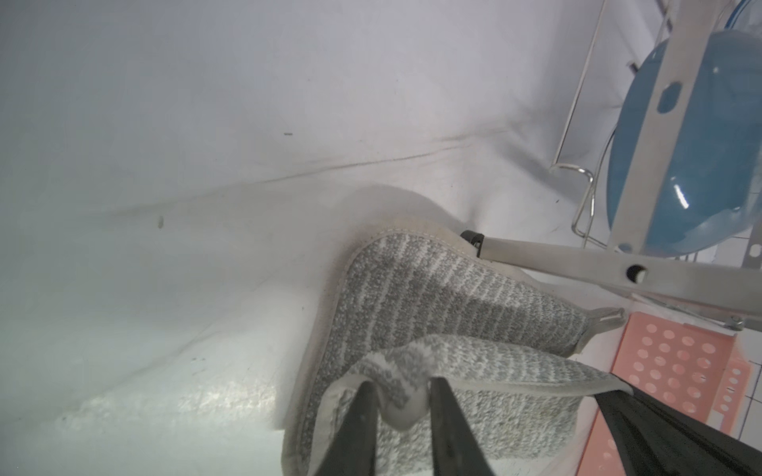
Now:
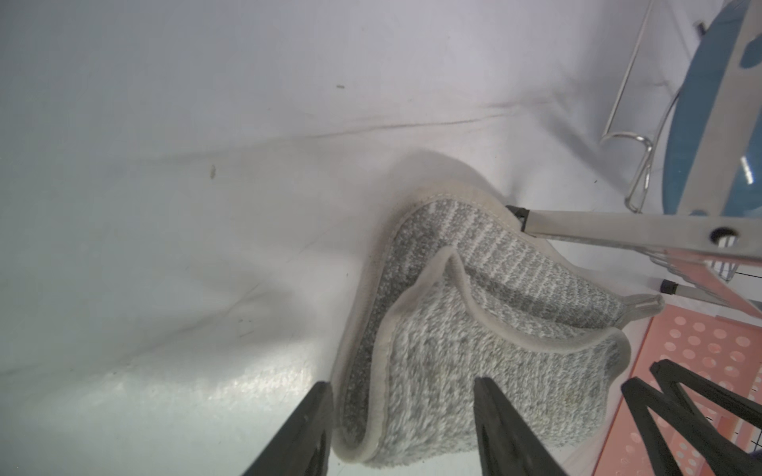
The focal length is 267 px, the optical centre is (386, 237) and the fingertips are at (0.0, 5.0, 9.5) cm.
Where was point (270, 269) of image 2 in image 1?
[223, 309]
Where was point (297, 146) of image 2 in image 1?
[245, 192]
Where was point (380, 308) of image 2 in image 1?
[336, 338]
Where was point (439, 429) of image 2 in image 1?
[391, 458]
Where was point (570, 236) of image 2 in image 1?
[516, 264]
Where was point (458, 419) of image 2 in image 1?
[414, 446]
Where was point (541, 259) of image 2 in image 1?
[501, 280]
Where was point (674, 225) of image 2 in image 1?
[598, 260]
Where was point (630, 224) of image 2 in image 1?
[565, 256]
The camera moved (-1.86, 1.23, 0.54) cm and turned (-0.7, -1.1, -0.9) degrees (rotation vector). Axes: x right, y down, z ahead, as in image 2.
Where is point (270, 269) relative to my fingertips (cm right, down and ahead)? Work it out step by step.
Same point in image 1: (223, 309)
Lens distortion: small
Corrected for the turn = (223, 309) rotated by (0.7, 1.1, 0.9) degrees = (229, 302)
Parallax in x = 229 - 270 = -41 px
Pixels from centre = 229 - 386 = -157 px
Depth = (focal length * move right - pixels from centre * move ahead) / parallax = (267 * (-1.86) - (-157) * 0.54) / (-41) = (-496.62 - (-84.78)) / (-41) = -411.84 / (-41) = 10.0 cm
Right of the camera = (x - centre x) * depth / focal length = (270 - 386) * 10.0 / 267 = -4.3 cm
Down from the camera = (y - centre y) * depth / focal length = (269 - 237) * 10.0 / 267 = 1.2 cm
Offset = (right, down, depth) - fingertips = (-4.3, 1.2, 10.0) - (0.0, 5.0, 9.5) = (-4.3, -3.8, 0.5) cm
Is that point where the fingertips would close? no
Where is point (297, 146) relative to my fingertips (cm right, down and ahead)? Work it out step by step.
Same point in image 1: (245, 192)
Lens distortion: small
Corrected for the turn = (245, 192) rotated by (0.7, 1.1, 0.9) degrees = (252, 187)
Parallax in x = 252 - 297 = -45 px
Pixels from centre = 252 - 386 = -134 px
Depth = (focal length * move right - pixels from centre * move ahead) / parallax = (267 * (-1.86) - (-134) * 0.54) / (-45) = (-496.62 - (-72.36)) / (-45) = -424.26 / (-45) = 9.4 cm
Right of the camera ≈ -3.2 cm
Down from the camera ≈ -3.0 cm
Offset = (right, down, depth) - fingertips = (-3.2, -3.0, 9.4) - (0.0, 5.0, 9.5) = (-3.2, -8.0, -0.1) cm
Is that point where the fingertips would close? no
